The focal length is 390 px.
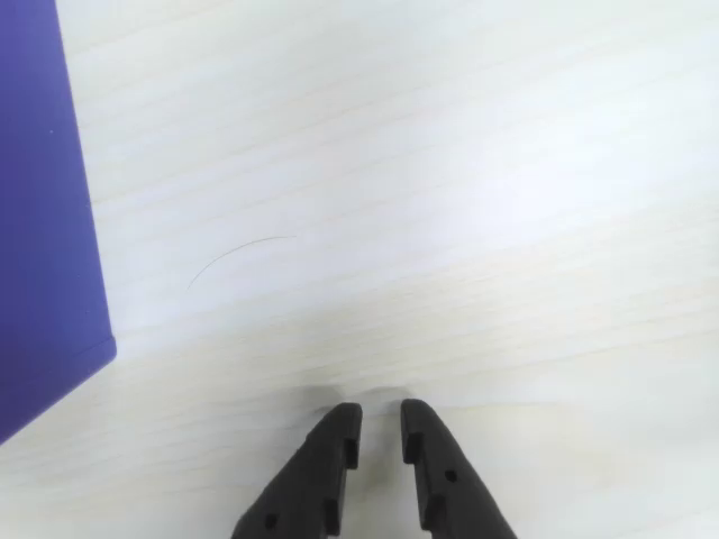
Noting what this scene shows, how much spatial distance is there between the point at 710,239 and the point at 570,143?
55 mm

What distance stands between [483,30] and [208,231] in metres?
0.12

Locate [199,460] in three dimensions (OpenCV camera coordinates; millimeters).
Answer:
(-47, 61, 143)

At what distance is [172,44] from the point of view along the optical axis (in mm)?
141

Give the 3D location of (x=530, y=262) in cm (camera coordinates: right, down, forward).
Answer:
(6.8, -1.1, 13.0)

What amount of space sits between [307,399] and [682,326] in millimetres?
127

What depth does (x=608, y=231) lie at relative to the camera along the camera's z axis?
128 millimetres

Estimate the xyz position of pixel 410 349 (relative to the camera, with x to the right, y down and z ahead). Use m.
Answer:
(0.029, 0.019, 0.135)

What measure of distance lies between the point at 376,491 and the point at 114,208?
139 millimetres

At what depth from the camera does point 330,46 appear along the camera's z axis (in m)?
0.14

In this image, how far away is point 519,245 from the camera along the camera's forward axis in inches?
5.14

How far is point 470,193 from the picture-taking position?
0.13 meters

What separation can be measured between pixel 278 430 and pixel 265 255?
63mm

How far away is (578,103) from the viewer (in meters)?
0.13

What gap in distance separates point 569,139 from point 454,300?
0.06 m

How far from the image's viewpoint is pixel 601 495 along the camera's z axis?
0.427 feet

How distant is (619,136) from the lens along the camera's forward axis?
0.417ft

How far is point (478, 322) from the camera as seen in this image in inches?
5.21
